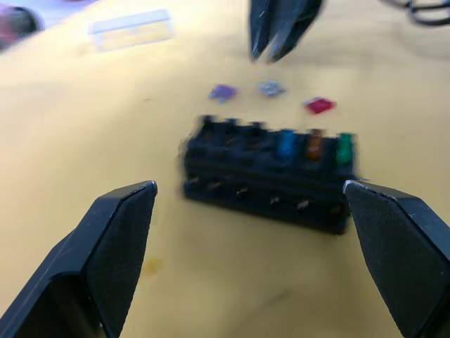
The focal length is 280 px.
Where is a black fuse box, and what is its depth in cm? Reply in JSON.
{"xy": [270, 177], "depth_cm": 14.2}
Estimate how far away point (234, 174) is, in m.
0.15
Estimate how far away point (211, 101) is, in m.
0.24
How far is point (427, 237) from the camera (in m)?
0.06
